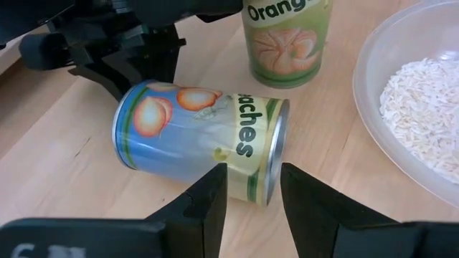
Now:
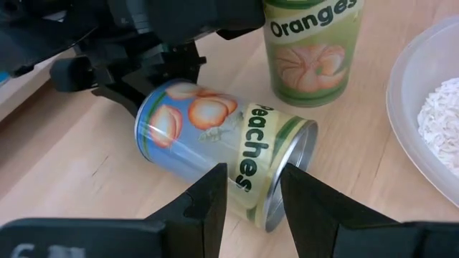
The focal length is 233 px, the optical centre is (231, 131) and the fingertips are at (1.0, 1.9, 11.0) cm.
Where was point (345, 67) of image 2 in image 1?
[317, 51]
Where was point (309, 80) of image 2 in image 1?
[284, 63]
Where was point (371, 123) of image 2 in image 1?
[340, 103]
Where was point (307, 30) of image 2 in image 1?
[281, 15]
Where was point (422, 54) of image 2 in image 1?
[385, 39]
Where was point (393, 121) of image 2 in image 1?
[357, 100]
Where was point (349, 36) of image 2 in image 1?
[321, 21]
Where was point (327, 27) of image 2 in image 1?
[300, 13]
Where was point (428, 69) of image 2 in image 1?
[390, 53]
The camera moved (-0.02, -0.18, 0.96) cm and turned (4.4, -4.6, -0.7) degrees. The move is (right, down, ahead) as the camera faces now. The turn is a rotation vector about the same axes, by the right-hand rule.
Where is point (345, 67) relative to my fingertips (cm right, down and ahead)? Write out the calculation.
In image 1: (317, 51)
Lens distortion: small
Without the rotation = (317, 51) rotated by (-4.4, 4.6, 0.7) degrees = (338, 69)
Shift in x = 338 - 345 = -7 px, too small to triangulate
Depth by eye ≈ 17.1 cm
Right of the camera = (x - centre x) × depth / focal length = (345 - 231) × 17.1 / 233 = 8.4 cm
Down from the camera = (y - centre y) × depth / focal length = (67 - 131) × 17.1 / 233 = -4.7 cm
Offset = (right, down, depth) - fingertips = (8.4, -4.7, 17.1) - (1.0, 1.9, 11.0) = (7.4, -6.6, 6.1) cm
Would the fingertips close on that exact spot? no
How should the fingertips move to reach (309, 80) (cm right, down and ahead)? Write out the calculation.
In image 1: (284, 63)
Lens distortion: small
Without the rotation = (284, 63) rotated by (-4.4, 4.6, 0.7) degrees = (304, 82)
Shift in x = 304 - 309 = -5 px, too small to triangulate
Depth by eye ≈ 17.2 cm
Right of the camera = (x - centre x) × depth / focal length = (309 - 231) × 17.2 / 233 = 5.8 cm
Down from the camera = (y - centre y) × depth / focal length = (80 - 131) × 17.2 / 233 = -3.8 cm
Offset = (right, down, depth) - fingertips = (5.8, -3.8, 17.2) - (1.0, 1.9, 11.0) = (4.8, -5.7, 6.2) cm
Would the fingertips close on that exact spot? no
